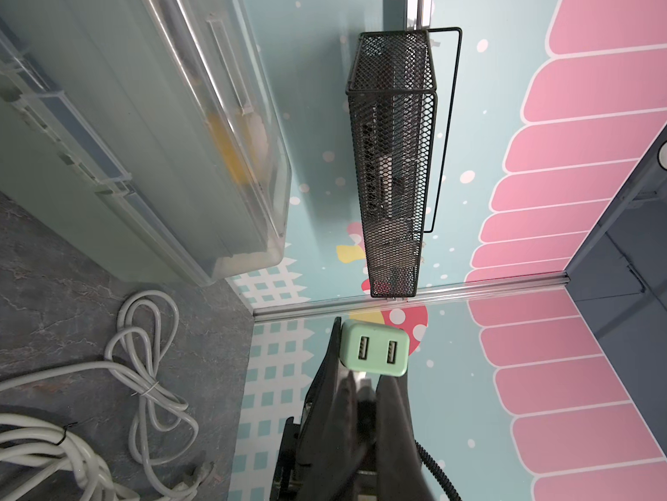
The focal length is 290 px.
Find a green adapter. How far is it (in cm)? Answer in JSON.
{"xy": [375, 345], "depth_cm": 18.1}
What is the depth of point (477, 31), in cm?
40.5
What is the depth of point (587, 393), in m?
0.690
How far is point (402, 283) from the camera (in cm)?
50.4
